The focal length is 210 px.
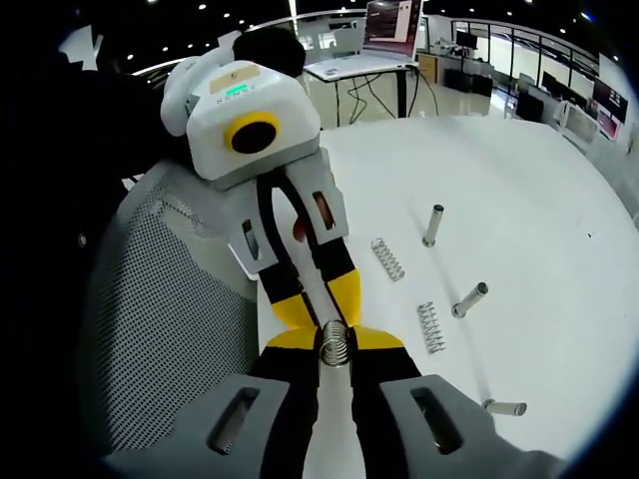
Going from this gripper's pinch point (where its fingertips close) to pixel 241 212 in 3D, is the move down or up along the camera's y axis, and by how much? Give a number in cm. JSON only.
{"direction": "up", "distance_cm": 7.7}

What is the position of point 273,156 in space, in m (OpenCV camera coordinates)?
(-0.031, -0.046, 0.111)

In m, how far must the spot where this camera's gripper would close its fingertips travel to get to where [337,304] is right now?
0.019

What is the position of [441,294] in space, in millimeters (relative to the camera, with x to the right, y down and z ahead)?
(121, 61, 193)

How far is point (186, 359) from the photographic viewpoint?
0.142 meters

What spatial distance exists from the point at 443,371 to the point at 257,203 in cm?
21.2

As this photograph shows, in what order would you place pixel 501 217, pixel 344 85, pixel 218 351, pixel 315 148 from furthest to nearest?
pixel 344 85 → pixel 501 217 → pixel 218 351 → pixel 315 148

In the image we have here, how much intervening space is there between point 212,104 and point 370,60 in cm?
61.1

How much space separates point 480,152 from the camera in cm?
34.3

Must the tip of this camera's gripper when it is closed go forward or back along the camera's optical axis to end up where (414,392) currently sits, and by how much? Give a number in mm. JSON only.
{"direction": "back", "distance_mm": 76}

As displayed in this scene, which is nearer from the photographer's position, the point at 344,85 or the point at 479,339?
the point at 479,339

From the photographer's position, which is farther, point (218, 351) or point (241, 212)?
point (218, 351)

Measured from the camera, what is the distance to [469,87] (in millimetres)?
2751

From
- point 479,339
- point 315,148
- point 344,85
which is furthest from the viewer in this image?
point 344,85

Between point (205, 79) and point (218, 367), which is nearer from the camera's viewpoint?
point (205, 79)

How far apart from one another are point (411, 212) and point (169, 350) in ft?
1.065

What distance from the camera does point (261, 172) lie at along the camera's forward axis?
12.3 centimetres

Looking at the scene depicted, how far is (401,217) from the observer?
10.55 inches

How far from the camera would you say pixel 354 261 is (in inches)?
9.42

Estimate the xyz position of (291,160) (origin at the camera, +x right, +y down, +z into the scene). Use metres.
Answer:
(-0.022, -0.048, 0.125)

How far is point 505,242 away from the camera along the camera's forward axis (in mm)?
209

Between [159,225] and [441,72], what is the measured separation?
5.136 m

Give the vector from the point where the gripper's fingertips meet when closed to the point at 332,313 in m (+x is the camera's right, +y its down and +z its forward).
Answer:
(0.002, 0.017, 0.080)

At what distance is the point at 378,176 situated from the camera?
33.0 centimetres

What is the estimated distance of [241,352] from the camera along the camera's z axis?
0.665 feet

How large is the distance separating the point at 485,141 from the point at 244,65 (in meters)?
0.545

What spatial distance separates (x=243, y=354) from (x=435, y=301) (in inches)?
8.68
